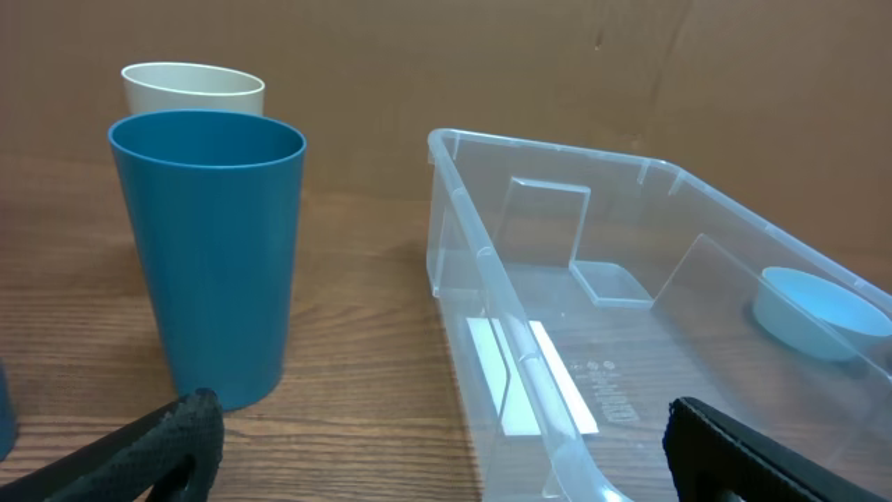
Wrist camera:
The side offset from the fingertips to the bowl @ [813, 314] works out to 0.257 m to the right.
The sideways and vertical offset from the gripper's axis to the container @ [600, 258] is 0.169 m to the right and 0.157 m down.
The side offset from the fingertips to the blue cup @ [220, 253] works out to 0.110 m to the left.
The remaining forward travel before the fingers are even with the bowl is 0.194 m.
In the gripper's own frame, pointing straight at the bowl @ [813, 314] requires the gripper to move down.
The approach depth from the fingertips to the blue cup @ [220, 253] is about 0.125 m.
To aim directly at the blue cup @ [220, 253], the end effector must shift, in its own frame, down.
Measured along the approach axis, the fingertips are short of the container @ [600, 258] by 0.382 m.
